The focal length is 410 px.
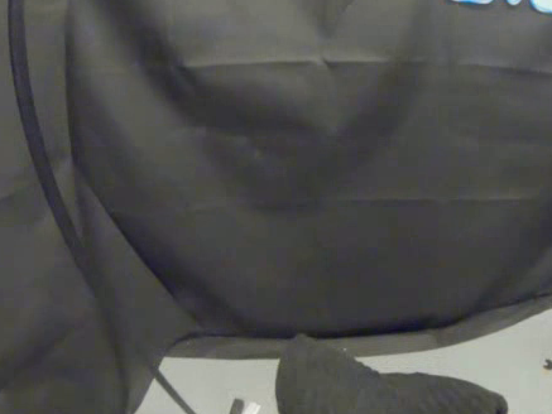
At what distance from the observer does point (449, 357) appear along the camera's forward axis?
1082mm

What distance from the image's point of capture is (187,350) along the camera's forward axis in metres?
1.23

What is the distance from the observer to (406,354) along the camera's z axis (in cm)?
112.5

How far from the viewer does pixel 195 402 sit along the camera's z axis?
1.06 metres

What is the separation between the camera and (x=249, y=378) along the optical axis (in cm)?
111.7

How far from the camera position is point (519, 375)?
3.167 ft
